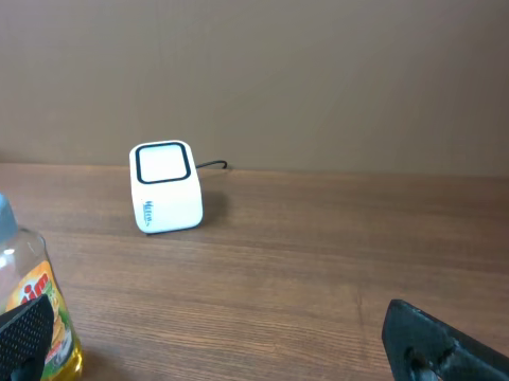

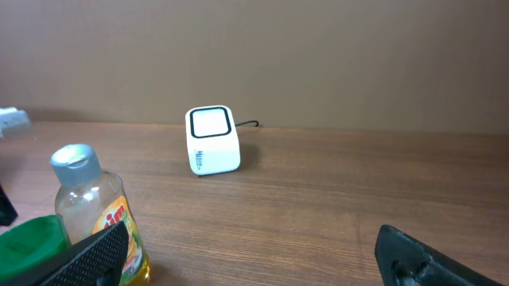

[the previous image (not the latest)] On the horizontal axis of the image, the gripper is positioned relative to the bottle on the right.
